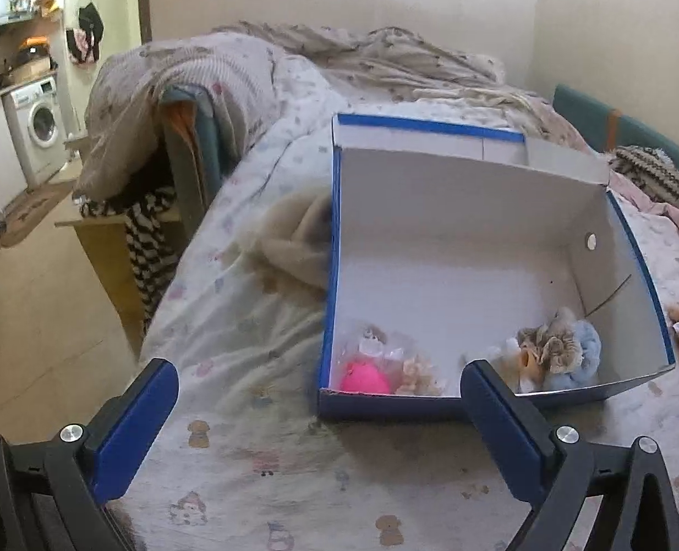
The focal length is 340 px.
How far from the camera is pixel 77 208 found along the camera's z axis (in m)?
0.65

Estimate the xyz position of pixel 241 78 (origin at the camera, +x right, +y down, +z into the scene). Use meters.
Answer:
(-0.184, -0.380, 0.555)

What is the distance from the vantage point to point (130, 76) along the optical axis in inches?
22.66

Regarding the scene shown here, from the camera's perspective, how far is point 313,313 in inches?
14.59

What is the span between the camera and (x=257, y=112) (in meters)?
0.61

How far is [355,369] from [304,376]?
0.06 metres

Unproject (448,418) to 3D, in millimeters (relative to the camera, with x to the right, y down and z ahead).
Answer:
(96, 125, 267)

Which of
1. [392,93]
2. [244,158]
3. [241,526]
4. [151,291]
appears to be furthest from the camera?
[392,93]

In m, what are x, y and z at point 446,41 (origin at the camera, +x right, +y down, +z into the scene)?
(0.580, -1.207, 1.397)

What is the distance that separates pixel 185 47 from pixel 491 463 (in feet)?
3.11

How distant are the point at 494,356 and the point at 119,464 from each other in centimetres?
32.8

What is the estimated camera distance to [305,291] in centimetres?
39.3

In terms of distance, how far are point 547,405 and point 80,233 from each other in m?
1.00

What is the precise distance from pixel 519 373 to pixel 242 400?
0.27 meters

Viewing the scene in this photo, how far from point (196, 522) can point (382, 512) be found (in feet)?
0.47

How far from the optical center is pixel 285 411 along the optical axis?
0.28m

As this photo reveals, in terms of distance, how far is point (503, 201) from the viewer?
347 mm

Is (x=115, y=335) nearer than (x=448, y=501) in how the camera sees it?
No

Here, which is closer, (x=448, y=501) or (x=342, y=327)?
(x=448, y=501)

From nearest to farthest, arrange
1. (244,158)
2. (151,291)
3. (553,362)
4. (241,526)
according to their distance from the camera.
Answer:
(241,526) → (553,362) → (244,158) → (151,291)

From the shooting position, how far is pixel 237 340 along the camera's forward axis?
0.34 metres

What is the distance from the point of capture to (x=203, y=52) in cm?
60.6

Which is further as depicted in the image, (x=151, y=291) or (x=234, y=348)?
(x=151, y=291)
